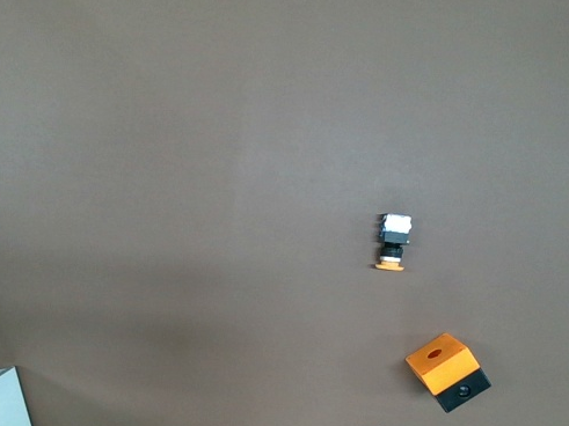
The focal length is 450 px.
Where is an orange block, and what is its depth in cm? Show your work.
Pixel: (445, 360)
Edge pixels: (419, 378), (466, 347)
Size in pixels = √((466 - 419)² + (378 - 347)²) = 56 px
Real size ≈ 7.3 cm
Depth = focal length × real size / size in pixels = 450 × 7.3 / 56 = 58.7 cm
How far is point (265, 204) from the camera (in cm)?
63.5
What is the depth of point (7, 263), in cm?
65.6
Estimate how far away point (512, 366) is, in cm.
66.1
